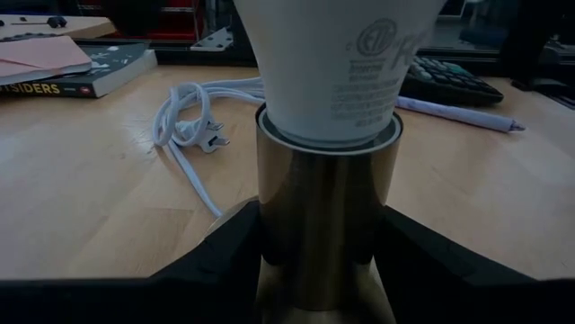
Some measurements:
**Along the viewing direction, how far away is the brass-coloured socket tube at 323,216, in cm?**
The depth is 7.6 centimeters.

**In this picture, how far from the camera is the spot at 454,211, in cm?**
Roughly 16.0 centimeters.

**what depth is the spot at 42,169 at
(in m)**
About 0.187 meters.

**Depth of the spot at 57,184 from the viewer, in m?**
The depth is 0.174 meters.

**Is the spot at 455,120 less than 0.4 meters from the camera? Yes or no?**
Yes.

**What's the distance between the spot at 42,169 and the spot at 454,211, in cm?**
I'd say 25.4 centimeters.

